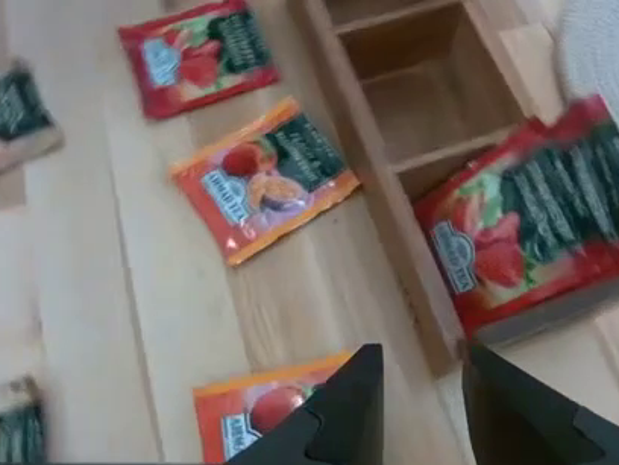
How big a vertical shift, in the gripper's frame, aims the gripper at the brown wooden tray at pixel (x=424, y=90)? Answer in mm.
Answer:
57 mm up
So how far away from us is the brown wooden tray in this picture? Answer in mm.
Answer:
~265 mm
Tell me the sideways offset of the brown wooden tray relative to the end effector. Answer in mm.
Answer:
15 mm right
